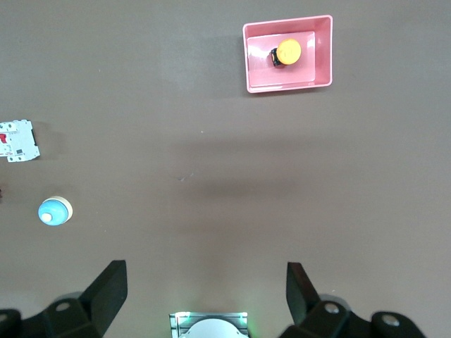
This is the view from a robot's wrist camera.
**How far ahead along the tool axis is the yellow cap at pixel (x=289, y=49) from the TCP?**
11.7 inches.

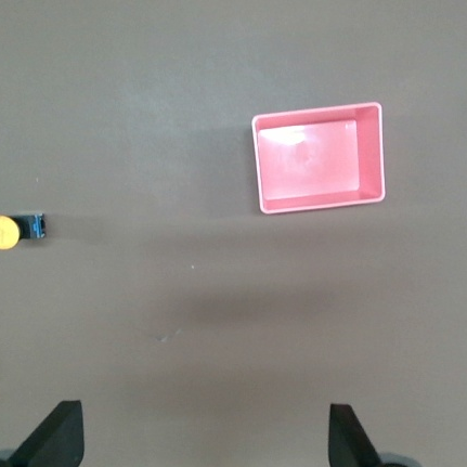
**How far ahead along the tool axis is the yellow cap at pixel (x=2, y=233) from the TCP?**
12.9 inches.

